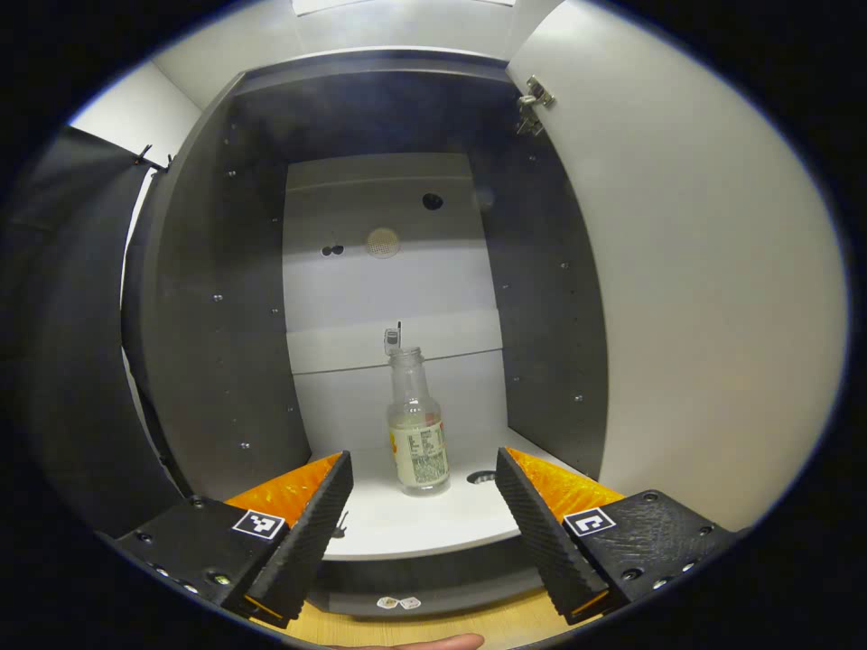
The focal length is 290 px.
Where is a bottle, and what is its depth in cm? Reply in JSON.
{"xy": [416, 424], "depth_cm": 28.0}
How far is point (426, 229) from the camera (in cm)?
44.8
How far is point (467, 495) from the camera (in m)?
0.266
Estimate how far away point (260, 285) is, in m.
0.322
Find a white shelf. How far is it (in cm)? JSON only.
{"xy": [414, 528], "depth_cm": 21.1}
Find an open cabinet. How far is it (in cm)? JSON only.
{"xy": [216, 298], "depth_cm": 21.4}
